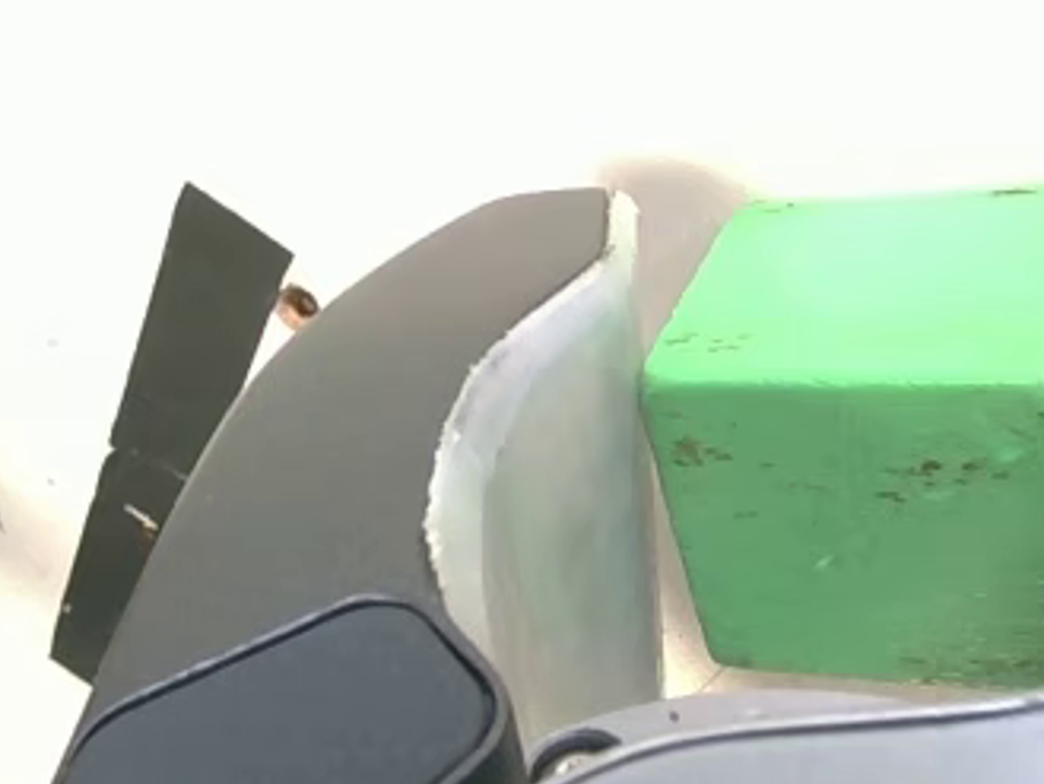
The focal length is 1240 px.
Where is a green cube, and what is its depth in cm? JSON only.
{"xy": [867, 372], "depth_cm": 11.3}
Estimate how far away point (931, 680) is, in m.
0.129
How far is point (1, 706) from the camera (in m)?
0.301
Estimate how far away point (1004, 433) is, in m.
0.110
